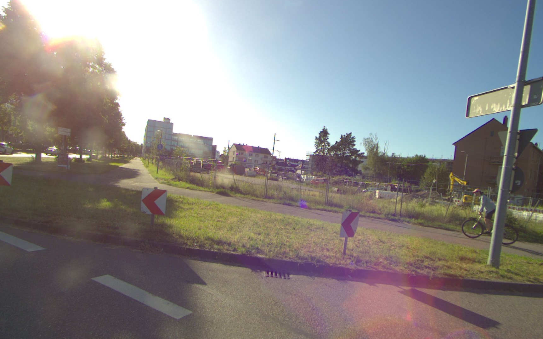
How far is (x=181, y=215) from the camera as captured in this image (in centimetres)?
873

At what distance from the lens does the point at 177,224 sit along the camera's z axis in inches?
279

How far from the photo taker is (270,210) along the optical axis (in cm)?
1375

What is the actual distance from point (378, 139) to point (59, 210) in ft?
246

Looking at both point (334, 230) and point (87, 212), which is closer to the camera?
point (87, 212)

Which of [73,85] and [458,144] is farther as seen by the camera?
[458,144]

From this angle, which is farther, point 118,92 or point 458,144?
point 458,144

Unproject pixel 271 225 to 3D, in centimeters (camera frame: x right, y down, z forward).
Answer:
(0, 158, 906)

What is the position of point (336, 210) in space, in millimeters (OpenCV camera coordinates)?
(3241, 2013, 15678)

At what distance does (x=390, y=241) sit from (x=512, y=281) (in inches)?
103

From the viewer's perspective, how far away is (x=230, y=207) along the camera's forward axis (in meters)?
12.2

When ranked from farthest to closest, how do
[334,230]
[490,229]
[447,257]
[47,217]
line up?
1. [490,229]
2. [334,230]
3. [447,257]
4. [47,217]

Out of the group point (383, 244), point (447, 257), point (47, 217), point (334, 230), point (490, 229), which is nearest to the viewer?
point (47, 217)

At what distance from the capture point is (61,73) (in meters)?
21.7

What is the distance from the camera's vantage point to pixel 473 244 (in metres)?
11.1

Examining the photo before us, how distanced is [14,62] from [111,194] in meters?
14.9

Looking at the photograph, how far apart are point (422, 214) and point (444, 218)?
3.24 feet

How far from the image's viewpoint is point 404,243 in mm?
8431

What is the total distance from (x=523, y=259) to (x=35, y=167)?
27.8 m

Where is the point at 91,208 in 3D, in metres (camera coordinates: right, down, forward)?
(-4.77, 1.00, 8.01)

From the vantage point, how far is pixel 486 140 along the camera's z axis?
4861 centimetres

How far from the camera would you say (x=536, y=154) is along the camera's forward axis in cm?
4832

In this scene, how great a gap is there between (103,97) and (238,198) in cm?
1406
